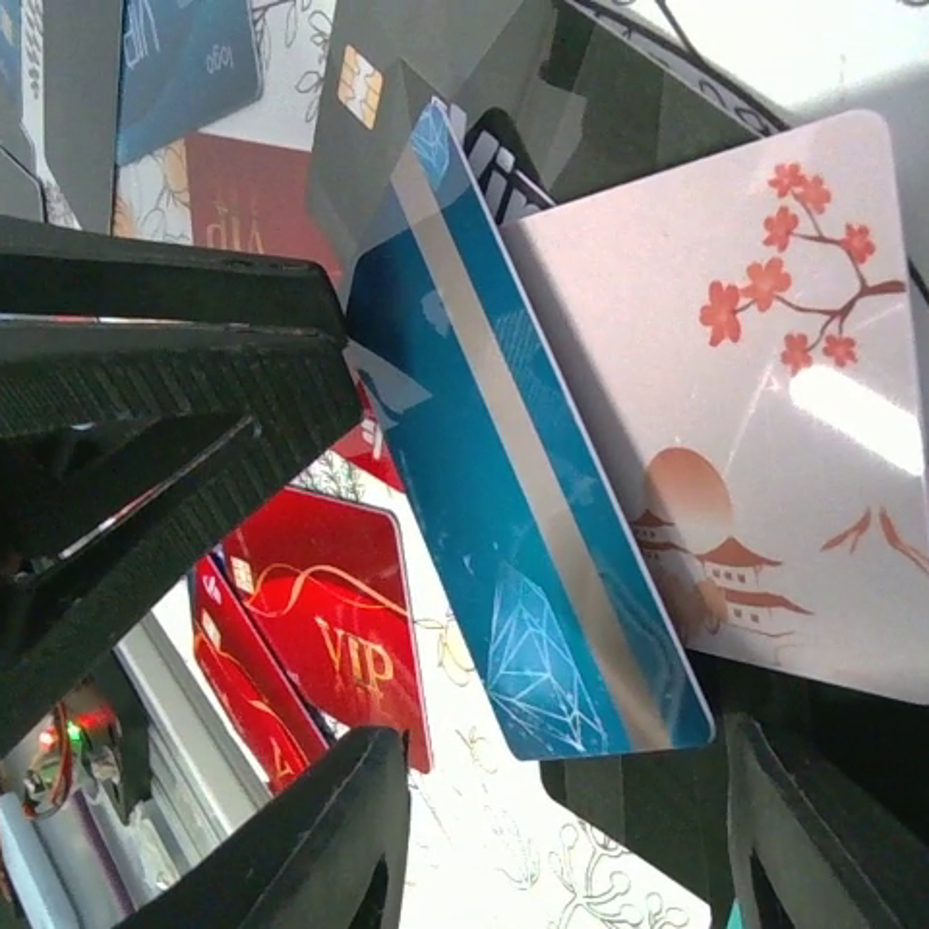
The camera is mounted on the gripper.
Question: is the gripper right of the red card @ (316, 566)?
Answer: yes

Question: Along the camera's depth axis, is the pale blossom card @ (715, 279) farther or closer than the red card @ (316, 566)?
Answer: closer

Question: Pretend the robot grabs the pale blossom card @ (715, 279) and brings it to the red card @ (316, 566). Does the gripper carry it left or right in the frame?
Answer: left

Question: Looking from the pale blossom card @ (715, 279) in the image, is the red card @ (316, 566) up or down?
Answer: down

